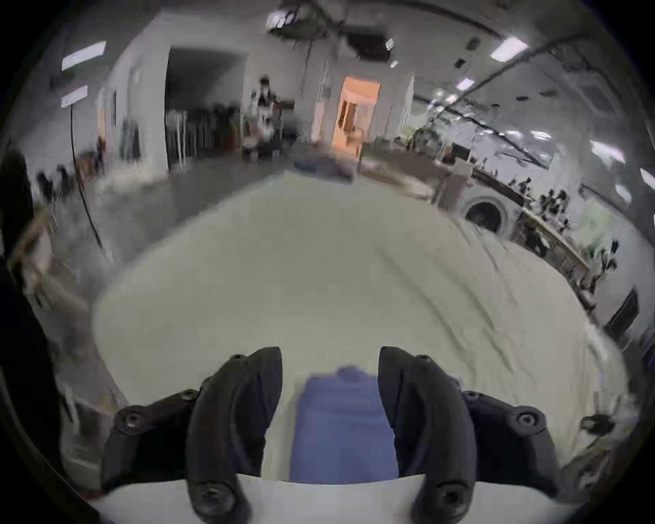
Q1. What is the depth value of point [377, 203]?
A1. 671 mm.

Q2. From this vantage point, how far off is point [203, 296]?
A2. 304 mm.

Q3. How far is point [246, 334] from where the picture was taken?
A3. 271 mm.

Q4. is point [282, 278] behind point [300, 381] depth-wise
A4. Yep.

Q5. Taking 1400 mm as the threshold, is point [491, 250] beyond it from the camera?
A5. Nope.

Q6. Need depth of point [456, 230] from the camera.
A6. 646 mm.

